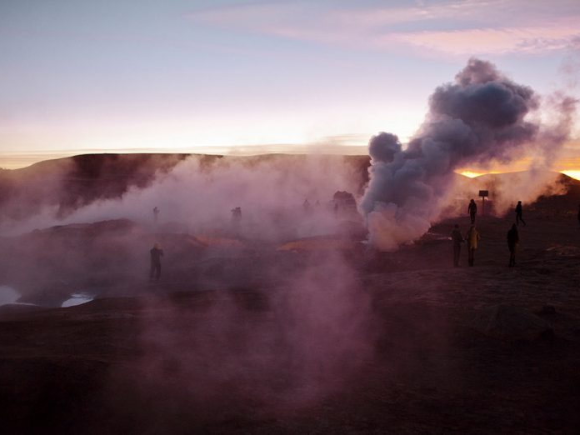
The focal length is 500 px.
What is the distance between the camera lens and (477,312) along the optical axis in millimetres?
11667

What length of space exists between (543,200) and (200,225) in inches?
2063

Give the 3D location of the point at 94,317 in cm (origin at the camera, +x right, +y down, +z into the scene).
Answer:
(-489, 249, 1249)

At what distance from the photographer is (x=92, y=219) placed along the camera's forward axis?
1806 inches

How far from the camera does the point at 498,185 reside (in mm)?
80120

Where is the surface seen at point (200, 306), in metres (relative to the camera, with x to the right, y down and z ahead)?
(-2.59, 2.56, 14.47)

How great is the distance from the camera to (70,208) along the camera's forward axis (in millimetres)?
61389

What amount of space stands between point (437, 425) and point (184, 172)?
55.2 meters

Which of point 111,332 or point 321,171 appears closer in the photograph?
point 111,332

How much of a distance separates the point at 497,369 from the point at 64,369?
23.4ft

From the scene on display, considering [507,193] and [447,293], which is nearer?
[447,293]

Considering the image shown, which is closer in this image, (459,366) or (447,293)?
(459,366)

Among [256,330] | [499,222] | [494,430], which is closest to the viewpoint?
[494,430]

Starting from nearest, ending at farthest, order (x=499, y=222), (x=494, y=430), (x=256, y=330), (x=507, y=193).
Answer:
(x=494, y=430), (x=256, y=330), (x=499, y=222), (x=507, y=193)

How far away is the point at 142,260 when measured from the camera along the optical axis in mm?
25429

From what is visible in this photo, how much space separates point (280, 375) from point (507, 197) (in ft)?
194

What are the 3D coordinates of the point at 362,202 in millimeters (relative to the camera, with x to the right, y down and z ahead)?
(4271, -914, 29912)

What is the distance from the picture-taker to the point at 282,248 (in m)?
26.7

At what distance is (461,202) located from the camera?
57.8 metres

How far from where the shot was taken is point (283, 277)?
67.9ft

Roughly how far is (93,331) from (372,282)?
9.63 m

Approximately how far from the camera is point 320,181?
72.7 meters

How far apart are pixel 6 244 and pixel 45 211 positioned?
33420 mm
